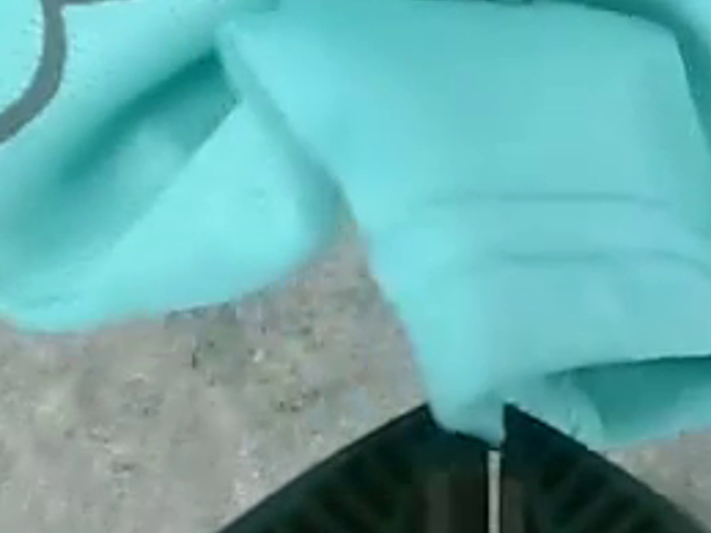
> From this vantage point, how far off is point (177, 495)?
195 mm
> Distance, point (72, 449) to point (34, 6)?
73 mm
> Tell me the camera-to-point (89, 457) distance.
193 mm
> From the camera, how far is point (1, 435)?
193 mm
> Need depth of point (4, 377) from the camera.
189 mm
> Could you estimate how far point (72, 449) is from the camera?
193 mm
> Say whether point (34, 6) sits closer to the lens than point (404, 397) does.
yes
